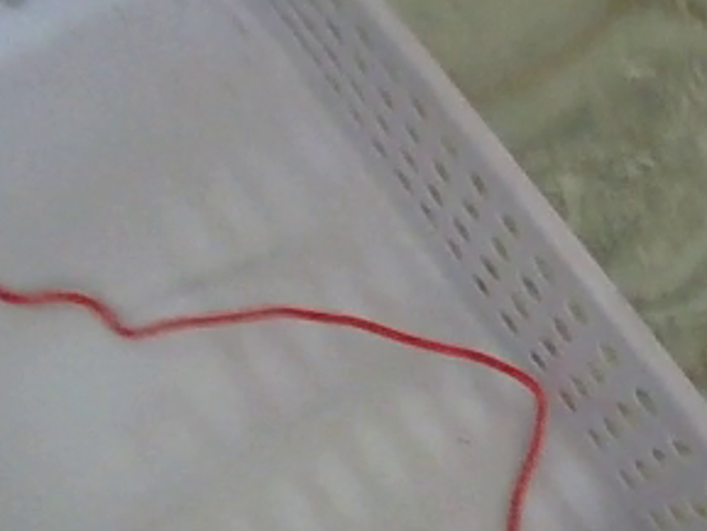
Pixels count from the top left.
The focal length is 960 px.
(1) How much distance separates the camera from point [678, 219], in cm? Format: JSON
Solution: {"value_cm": 33.5}
(2) Quick one: depth of the lilac basket at [392, 106], in cm? Format: JSON
Solution: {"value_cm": 29.0}
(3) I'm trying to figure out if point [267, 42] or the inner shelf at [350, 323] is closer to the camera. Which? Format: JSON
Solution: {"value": null}
